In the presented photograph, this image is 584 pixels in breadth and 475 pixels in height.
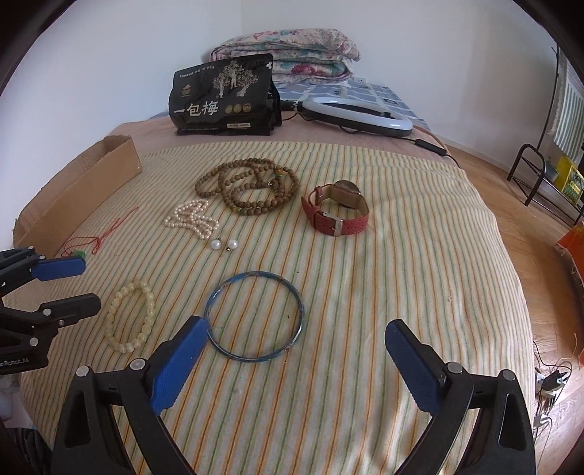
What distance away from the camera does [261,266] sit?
175 mm

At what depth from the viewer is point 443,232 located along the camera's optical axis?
0.651ft

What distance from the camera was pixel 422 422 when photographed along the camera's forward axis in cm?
9.5

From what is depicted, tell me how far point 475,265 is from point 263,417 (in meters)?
0.229

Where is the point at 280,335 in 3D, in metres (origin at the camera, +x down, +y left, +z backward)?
(0.054, 0.009, -0.141)

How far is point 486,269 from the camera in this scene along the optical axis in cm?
16.9

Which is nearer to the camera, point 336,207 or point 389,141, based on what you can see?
point 336,207

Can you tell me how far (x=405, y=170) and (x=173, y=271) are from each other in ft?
0.989

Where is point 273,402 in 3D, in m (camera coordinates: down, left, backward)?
(0.089, 0.012, -0.113)

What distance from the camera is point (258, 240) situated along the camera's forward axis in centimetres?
19.1

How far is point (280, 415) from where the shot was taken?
0.107m

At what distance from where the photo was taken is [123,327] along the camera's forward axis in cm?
13.6

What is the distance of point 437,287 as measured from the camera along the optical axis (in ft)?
0.530

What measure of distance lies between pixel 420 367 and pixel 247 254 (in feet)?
0.491

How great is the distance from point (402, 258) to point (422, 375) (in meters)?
0.129

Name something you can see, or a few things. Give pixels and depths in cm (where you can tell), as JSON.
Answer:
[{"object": "red watch", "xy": [336, 212]}, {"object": "blue bangle", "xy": [301, 311]}, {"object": "black printed bag", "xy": [223, 99], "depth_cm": 32.6}, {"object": "ring light", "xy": [358, 113]}, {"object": "pearl necklace", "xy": [192, 219]}]

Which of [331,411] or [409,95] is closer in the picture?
[331,411]

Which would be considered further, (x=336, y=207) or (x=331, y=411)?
(x=336, y=207)
